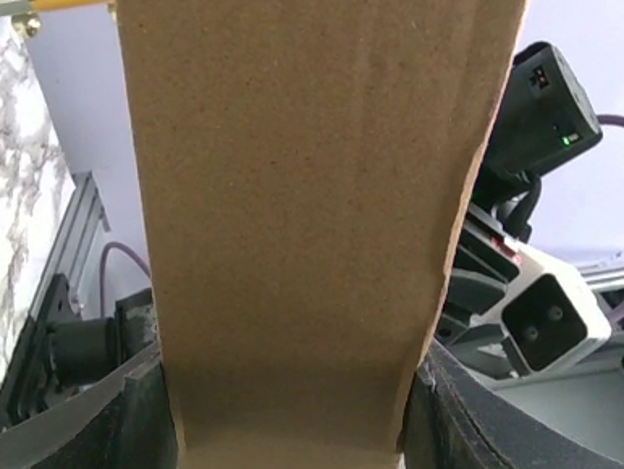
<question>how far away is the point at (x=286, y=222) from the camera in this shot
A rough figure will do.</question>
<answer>10 centimetres</answer>
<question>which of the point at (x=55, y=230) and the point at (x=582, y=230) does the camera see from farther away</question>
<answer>The point at (x=582, y=230)</answer>
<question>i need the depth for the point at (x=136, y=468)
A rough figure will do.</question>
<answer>10 centimetres</answer>
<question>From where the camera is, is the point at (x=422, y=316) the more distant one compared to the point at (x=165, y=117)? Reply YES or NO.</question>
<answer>YES</answer>
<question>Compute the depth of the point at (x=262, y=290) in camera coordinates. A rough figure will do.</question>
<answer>11 centimetres</answer>
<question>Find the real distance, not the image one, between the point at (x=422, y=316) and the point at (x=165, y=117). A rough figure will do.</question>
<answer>5 centimetres</answer>
